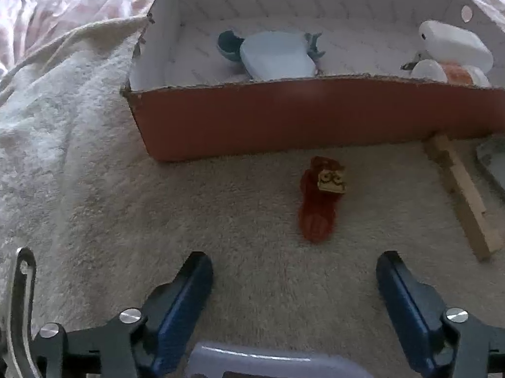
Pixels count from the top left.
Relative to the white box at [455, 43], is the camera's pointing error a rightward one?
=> no
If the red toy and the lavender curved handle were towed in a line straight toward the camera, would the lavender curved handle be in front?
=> yes
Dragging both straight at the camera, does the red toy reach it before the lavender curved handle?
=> no
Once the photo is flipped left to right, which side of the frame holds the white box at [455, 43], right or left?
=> left
